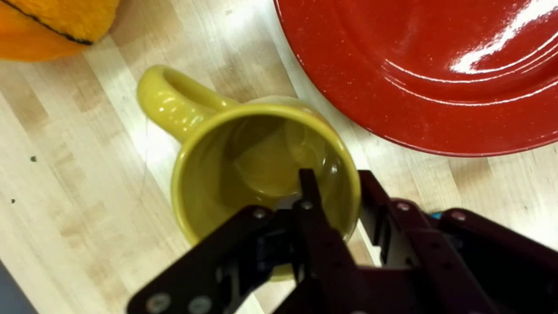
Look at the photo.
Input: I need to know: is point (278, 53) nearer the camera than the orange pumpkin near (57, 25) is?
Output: nope
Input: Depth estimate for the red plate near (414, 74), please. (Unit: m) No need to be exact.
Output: 0.22 meters
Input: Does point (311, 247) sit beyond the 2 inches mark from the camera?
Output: yep
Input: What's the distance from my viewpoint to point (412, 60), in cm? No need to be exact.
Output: 22 centimeters
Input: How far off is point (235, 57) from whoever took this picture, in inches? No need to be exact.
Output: 9 inches
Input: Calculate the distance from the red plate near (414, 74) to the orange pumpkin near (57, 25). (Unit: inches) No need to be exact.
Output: 9 inches
